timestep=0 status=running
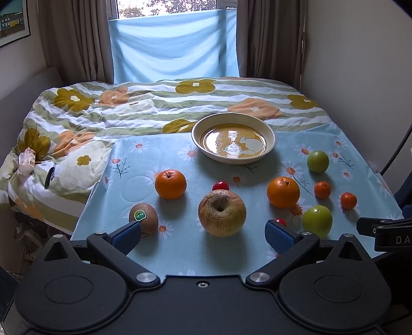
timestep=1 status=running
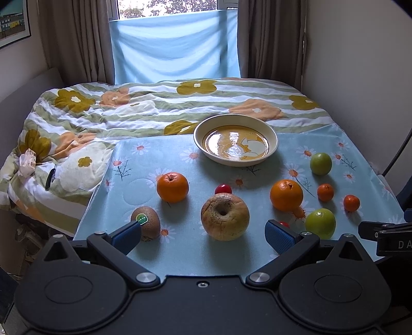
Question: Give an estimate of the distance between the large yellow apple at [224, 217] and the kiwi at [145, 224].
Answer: 12.0 centimeters

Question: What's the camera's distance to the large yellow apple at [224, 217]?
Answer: 25.8 centimeters

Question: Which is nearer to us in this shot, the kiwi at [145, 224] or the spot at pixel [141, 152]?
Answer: the kiwi at [145, 224]

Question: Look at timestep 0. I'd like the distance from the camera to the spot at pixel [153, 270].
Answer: 25.8 centimeters

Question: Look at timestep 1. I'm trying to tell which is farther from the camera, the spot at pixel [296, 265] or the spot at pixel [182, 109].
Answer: the spot at pixel [182, 109]

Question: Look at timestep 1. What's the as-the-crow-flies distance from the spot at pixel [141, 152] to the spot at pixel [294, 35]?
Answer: 153.6 centimeters

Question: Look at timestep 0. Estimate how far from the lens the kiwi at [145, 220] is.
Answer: 28.2 centimeters

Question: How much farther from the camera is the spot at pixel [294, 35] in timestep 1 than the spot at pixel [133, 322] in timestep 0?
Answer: 104.2 centimeters

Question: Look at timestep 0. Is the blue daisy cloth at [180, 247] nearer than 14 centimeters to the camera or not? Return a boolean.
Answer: false

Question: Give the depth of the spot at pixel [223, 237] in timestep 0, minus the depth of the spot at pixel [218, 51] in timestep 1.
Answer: -109.6 centimeters

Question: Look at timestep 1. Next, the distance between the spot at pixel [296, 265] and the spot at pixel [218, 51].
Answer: 174.6 centimeters

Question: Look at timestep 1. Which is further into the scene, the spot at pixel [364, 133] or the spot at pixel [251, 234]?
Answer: the spot at pixel [364, 133]

